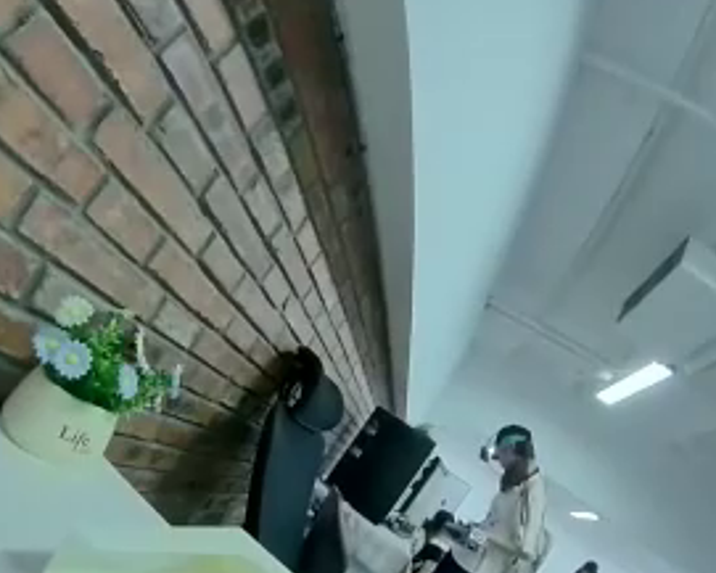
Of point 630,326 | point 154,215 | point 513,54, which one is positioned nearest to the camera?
point 154,215

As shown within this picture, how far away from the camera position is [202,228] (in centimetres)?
55.0

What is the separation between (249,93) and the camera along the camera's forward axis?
0.527 meters

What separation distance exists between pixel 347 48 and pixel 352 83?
0.066 metres

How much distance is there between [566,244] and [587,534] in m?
3.500

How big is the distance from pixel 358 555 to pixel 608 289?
2800 millimetres

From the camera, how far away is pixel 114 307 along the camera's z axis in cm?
45.3

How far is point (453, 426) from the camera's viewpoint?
443.8 centimetres

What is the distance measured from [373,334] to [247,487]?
2.421 feet

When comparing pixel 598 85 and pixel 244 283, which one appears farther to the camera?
pixel 598 85

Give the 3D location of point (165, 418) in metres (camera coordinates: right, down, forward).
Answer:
(-0.342, 0.226, 0.626)

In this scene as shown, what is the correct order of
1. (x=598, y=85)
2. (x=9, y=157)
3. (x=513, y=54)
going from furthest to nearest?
1. (x=598, y=85)
2. (x=513, y=54)
3. (x=9, y=157)

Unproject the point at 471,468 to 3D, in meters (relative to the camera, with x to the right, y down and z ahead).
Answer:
(1.366, 2.011, 4.247)

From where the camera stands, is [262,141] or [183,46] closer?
[183,46]

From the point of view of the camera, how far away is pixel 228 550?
297mm

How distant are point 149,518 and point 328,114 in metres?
0.681

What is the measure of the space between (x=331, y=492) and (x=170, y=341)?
1.019 metres

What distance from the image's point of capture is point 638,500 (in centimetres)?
379.3

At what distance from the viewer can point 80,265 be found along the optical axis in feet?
1.279

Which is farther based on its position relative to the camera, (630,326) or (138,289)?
(630,326)

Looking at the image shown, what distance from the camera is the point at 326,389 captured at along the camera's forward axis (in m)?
0.981

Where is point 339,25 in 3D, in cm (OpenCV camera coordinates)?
(-1.5, -40.2, 59.4)

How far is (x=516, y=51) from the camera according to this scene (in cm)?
97.6
